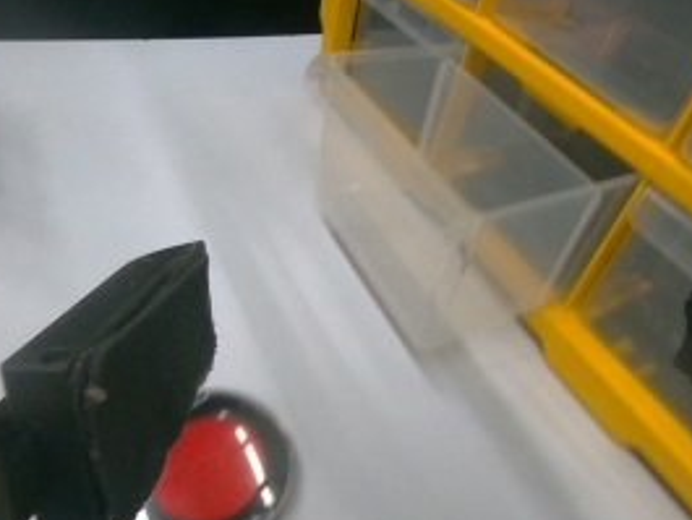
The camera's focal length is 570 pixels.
- farther one between pixel (63,270) and the open drawer located at (453,205): Pixel (63,270).
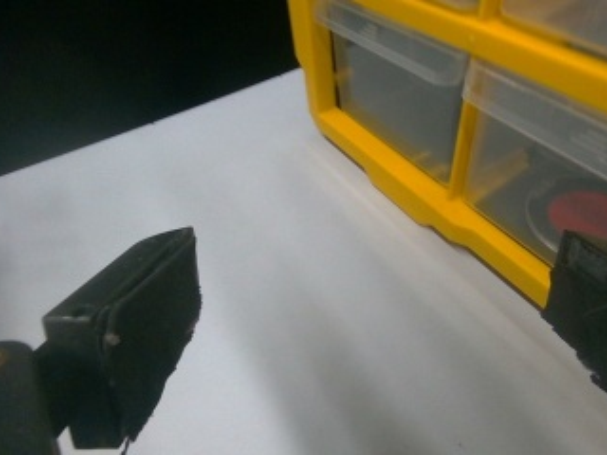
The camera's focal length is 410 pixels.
- farther one between the organizer located at (404,179) and the red disc located at (592,217): The organizer.
